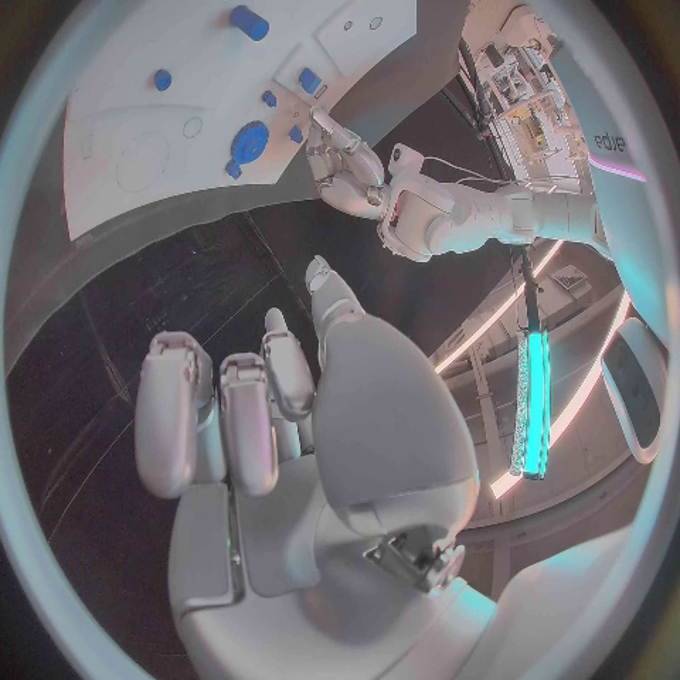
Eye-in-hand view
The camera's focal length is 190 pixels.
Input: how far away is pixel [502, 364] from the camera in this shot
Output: 2.297 meters
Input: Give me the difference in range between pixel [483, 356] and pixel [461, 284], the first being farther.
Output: 1.725 meters
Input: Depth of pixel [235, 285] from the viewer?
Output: 0.772 meters
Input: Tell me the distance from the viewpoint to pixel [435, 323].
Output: 1.202 meters
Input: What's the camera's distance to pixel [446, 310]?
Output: 1.174 meters
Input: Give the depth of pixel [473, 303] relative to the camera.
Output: 1.166 meters
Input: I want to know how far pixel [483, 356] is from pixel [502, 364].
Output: 0.540 meters
